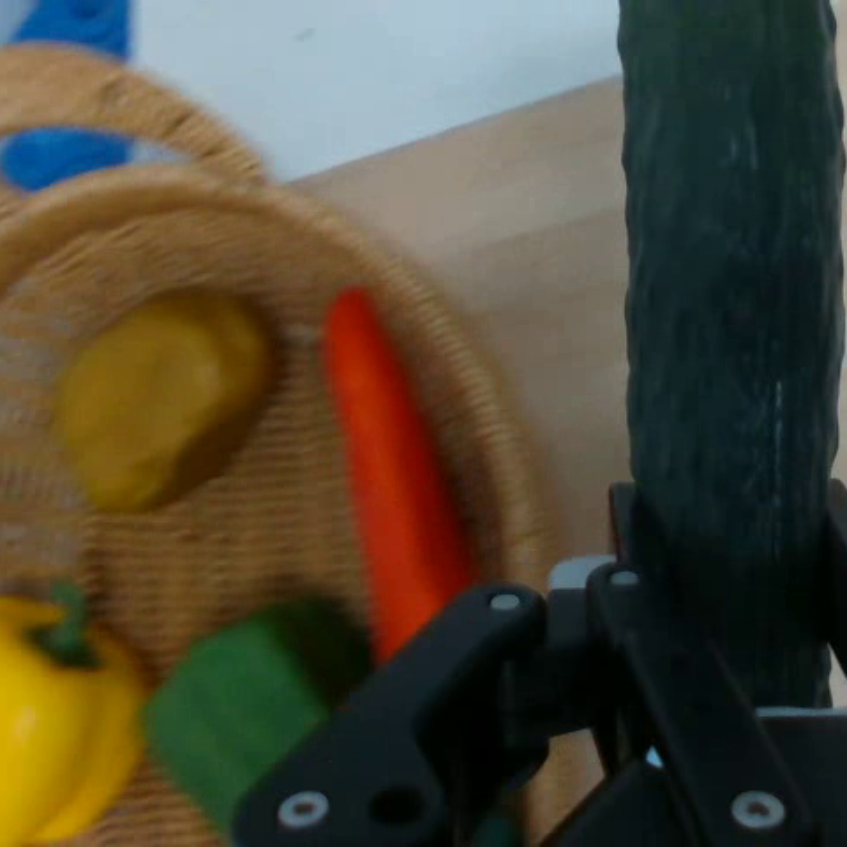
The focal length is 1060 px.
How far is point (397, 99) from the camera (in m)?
0.407
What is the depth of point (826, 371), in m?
0.167
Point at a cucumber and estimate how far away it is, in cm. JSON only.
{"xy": [734, 320], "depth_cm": 16.0}
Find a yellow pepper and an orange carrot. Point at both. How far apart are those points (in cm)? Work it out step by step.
Yellow pepper: at (48, 724), depth: about 35.3 cm
Orange carrot: at (390, 470), depth: about 34.2 cm
Gap in the image plane: about 14.1 cm
Depth gap = 35.3 - 34.2 = 1.1 cm
Straight-line distance = sqrt(gap in the image plane^2 + depth gap^2) = sqrt(14.1^2 + 1.1^2) = 14.1 cm
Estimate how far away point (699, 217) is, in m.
0.160
